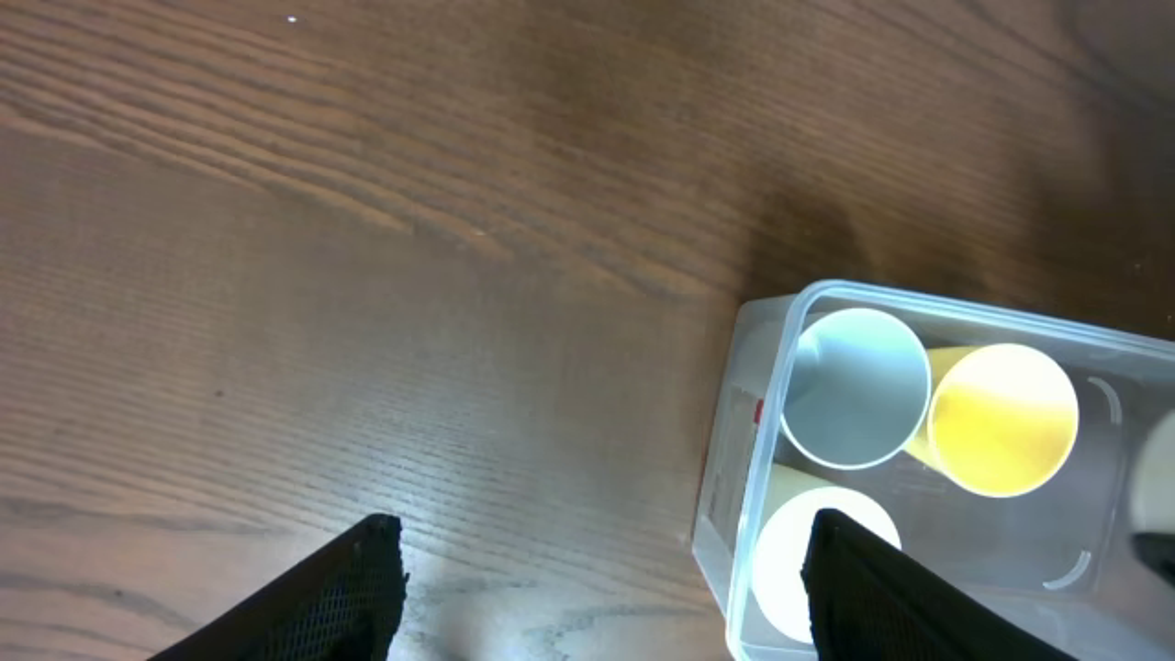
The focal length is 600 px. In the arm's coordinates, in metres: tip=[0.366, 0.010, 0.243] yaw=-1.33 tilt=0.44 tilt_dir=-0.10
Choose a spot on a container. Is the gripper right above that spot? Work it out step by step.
Container: at (1030, 549)
Going straight down, the gripper lands at: (522, 368)
Gap right in the picture ≈ 0.344 m
Gap up in the picture ≈ -0.126 m
Picture right, in the arm's axes = (cos(yaw), sin(yaw)) = (cos(-1.33), sin(-1.33)) = (0.238, -0.971)
Picture up, in the arm's axes = (-sin(yaw), cos(yaw)) = (0.971, 0.238)
Move = gap right × picture right + gap up × picture up = 0.344 × (0.238, -0.971) + (-0.126) × (0.971, 0.238) = (-0.040, -0.364) m
New position = tip + move = (0.366, 0.010) + (-0.040, -0.364) = (0.326, -0.354) m
Length of the move = √((-0.040)² + (-0.364)²) = 0.366 m
Lined up (within 0.02 m)? 0.366 ≥ 0.02, so no
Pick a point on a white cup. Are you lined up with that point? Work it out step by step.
White cup: at (858, 388)
Going straight down, the gripper lands at: (522, 368)
Gap right in the picture ≈ 0.180 m
Gap up in the picture ≈ -0.006 m
Picture right, in the arm's axes = (cos(yaw), sin(yaw)) = (cos(-1.33), sin(-1.33)) = (0.238, -0.971)
Picture up, in the arm's axes = (-sin(yaw), cos(yaw)) = (0.971, 0.238)
Move = gap right × picture right + gap up × picture up = 0.180 × (0.238, -0.971) + (-0.006) × (0.971, 0.238) = (0.037, -0.176) m
New position = tip + move = (0.366, 0.010) + (0.037, -0.176) = (0.403, -0.166) m
Length of the move = √(0.037² + (-0.176)²) = 0.180 m
Lined up (within 0.02 m)? 0.180 ≥ 0.02, so no
